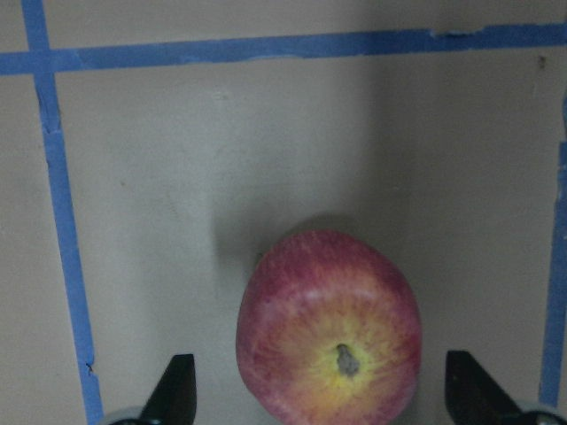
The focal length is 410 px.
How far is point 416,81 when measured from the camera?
0.593 feet

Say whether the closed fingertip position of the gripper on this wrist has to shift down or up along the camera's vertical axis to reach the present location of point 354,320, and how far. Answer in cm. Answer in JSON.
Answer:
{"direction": "up", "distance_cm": 2.1}

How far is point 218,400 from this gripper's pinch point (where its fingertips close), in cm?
8.6

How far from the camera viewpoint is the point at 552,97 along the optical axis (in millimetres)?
180

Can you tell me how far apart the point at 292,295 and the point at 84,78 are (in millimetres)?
136

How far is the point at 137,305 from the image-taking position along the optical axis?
208 millimetres

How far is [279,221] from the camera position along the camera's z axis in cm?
19.6

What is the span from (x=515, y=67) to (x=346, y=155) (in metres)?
0.081

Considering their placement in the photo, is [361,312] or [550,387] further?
[550,387]

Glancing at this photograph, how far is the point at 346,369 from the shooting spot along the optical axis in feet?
0.481

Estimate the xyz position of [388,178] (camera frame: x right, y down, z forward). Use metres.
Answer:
(0.047, -0.017, 0.190)

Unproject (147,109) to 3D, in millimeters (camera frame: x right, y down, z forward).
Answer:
(-63, -48, 187)

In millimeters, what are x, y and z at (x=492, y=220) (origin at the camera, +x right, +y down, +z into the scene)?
(96, 3, 192)

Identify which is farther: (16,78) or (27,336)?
(27,336)

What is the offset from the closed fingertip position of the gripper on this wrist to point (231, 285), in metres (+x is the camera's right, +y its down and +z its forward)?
(-0.039, -0.022, 0.044)

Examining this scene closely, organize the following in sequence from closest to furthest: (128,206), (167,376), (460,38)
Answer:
(167,376) → (460,38) → (128,206)

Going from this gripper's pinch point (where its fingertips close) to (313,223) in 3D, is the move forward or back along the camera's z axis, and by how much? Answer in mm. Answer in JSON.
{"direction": "forward", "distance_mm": 36}

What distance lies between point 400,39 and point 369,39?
1.3cm

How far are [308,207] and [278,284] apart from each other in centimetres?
5.3

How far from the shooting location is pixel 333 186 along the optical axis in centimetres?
19.2

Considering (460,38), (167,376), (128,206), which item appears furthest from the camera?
(128,206)

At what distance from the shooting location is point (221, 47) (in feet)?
0.593

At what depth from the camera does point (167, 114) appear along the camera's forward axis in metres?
0.188

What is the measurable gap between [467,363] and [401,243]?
7.2 centimetres

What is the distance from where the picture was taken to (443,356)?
0.682 feet

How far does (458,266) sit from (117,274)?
16.7cm
